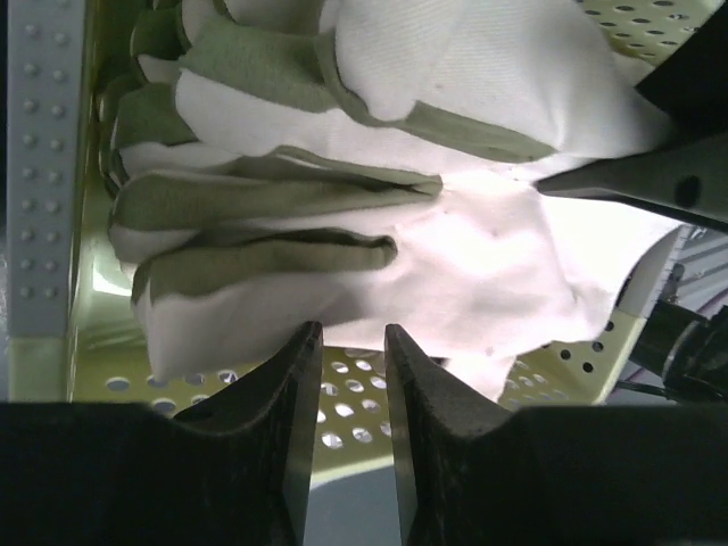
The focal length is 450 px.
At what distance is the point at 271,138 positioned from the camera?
101 millimetres

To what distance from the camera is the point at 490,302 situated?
0.183m

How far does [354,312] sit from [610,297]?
153mm

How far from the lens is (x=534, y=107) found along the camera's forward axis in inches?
4.04

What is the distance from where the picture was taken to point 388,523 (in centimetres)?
35.4

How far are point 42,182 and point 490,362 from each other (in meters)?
0.167

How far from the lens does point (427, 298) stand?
16.8 cm

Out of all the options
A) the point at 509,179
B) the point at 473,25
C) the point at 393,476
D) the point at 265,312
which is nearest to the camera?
the point at 473,25

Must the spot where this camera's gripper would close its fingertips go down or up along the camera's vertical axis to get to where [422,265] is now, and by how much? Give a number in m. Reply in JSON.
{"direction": "up", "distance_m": 0.023}

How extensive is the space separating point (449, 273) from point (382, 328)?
0.110 feet

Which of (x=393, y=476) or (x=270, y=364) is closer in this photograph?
(x=270, y=364)

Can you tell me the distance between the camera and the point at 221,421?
0.070m

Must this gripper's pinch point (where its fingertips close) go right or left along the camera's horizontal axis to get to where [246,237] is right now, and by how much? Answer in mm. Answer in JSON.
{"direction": "left", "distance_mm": 30}

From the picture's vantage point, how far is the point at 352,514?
0.324 meters

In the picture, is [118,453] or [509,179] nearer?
[118,453]

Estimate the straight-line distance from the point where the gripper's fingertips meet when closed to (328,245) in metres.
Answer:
0.033

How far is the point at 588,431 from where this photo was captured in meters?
0.032

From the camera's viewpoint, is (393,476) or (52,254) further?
(393,476)

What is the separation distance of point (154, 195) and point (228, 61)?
3.9cm

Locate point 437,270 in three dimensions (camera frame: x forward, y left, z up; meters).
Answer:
(0.167, -0.031, 0.003)

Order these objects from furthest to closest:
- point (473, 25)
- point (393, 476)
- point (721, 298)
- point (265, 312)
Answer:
point (721, 298), point (393, 476), point (265, 312), point (473, 25)

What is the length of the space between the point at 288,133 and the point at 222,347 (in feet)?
0.212

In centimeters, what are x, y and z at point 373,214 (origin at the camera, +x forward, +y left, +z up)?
(13.5, -0.6, 1.9)

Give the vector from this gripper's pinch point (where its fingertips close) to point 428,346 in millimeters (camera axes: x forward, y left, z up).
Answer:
(23, -29, -8)

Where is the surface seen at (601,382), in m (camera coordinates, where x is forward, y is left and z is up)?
(0.271, -0.151, -0.065)

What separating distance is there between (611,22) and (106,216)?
23.0 centimetres

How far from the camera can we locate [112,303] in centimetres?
17.9
